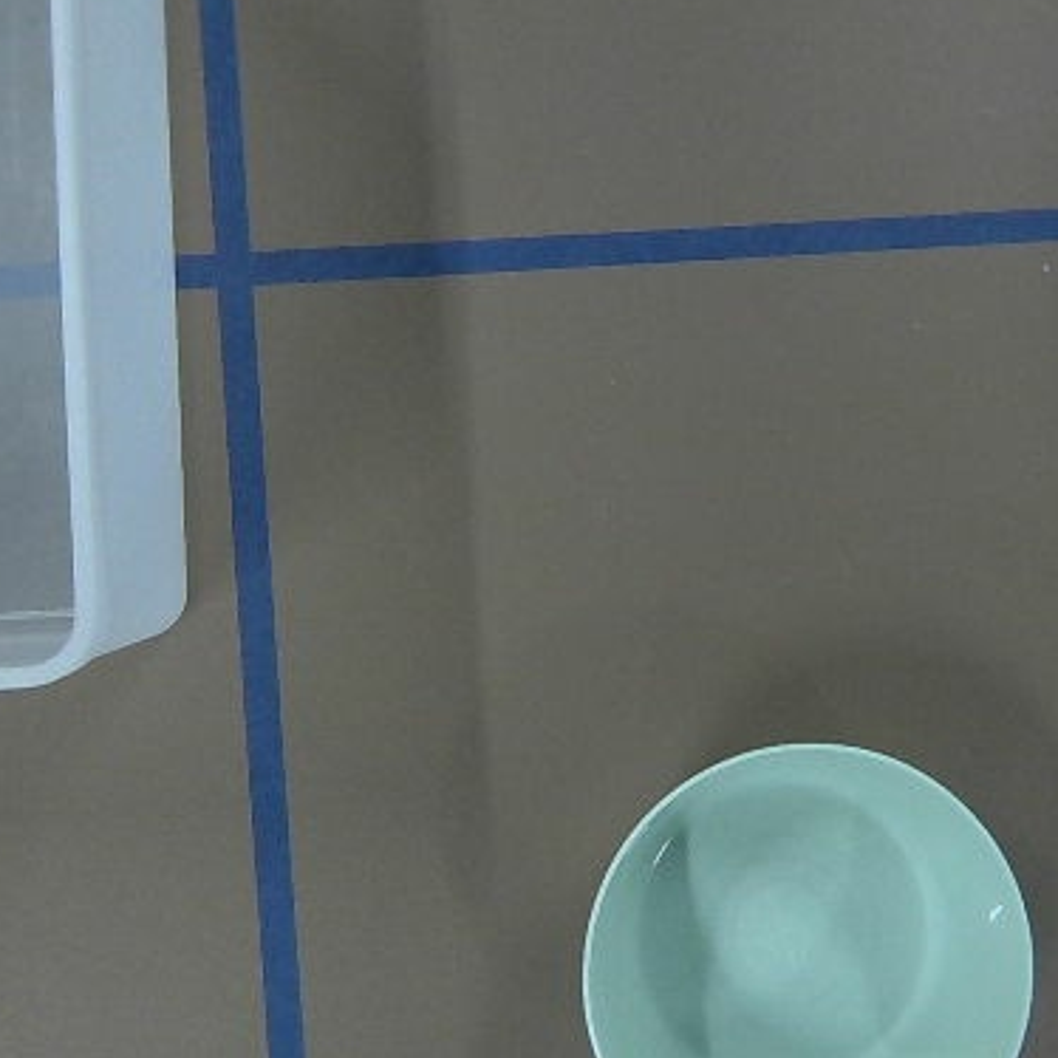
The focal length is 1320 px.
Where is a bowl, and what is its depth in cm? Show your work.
Position in the image: (807, 940)
Edge pixels: (584, 974), (1031, 974)
Size in pixels = 1031 − 584 = 447 px
True size ≈ 11.8 cm
Distance from the camera = focal length × true size ÷ size in pixels = 1320 × 11.8 ÷ 447 = 34.8 cm
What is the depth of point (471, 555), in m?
0.379
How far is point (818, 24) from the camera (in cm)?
39.4
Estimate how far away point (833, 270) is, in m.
0.392
